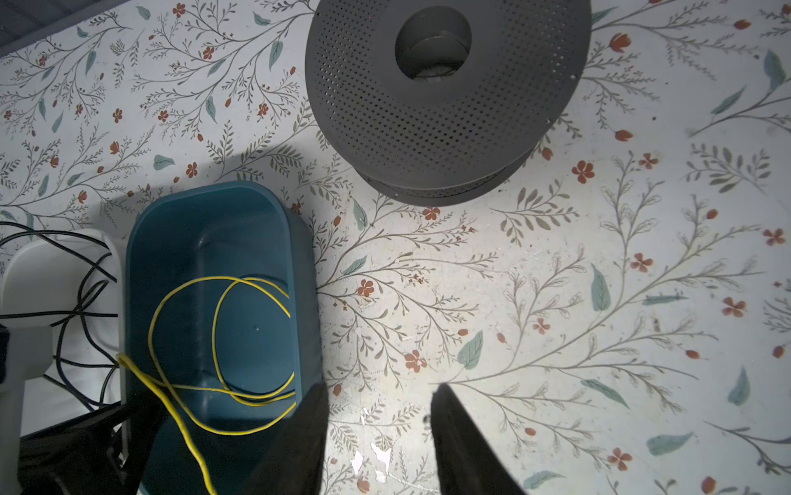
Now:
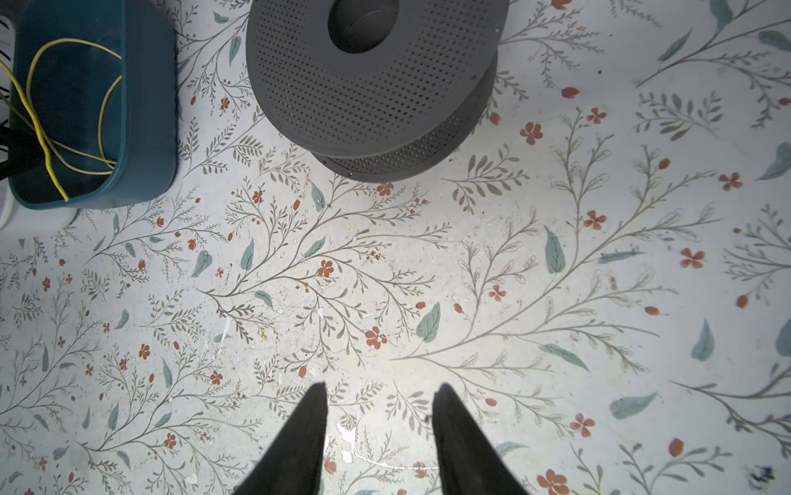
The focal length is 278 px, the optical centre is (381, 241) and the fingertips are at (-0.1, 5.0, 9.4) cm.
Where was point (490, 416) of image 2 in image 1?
[528, 445]
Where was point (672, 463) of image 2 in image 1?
out of view
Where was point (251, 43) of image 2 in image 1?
[310, 59]
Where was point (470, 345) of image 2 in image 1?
[512, 375]
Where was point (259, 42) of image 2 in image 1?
[320, 59]
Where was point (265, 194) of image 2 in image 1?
[303, 207]
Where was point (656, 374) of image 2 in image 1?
[693, 415]
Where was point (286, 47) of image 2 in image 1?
[349, 68]
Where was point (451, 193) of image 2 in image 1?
[499, 224]
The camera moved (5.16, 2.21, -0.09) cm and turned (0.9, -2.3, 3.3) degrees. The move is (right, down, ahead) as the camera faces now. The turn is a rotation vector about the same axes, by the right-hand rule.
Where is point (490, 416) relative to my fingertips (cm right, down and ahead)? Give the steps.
In image 1: (528, 445)
Lens distortion: small
Corrected for the turn = (528, 445) rotated by (-0.9, 2.3, -3.3) degrees = (557, 447)
Parallax in x = 557 - 490 = 67 px
Pixels from centre = 557 - 381 = 176 px
Depth = (focal length × move right - pixels from centre × move ahead) / parallax = (278 × 5.16 - 176 × (-0.09)) / 67 = (1434.48 - (-15.84)) / 67 = 1450.32 / 67 = 21.6 cm
Right of the camera ≈ 8.5 cm
Down from the camera ≈ 12.7 cm
Offset = (right, down, depth) - fingertips = (8.5, 12.7, 21.6) - (-0.1, 5.0, 9.4) = (8.6, 7.7, 12.2) cm
Between the fingers? no
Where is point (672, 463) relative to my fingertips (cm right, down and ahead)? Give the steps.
In image 1: out of view, so can't triangulate
Estimated depth ≈ 18.6 cm
Right of the camera ≈ 19.6 cm
Down from the camera ≈ 13.9 cm
Offset = (right, down, depth) - fingertips = (19.6, 13.9, 18.6) - (-0.1, 5.0, 9.4) = (19.7, 8.9, 9.2) cm
Between the fingers? no
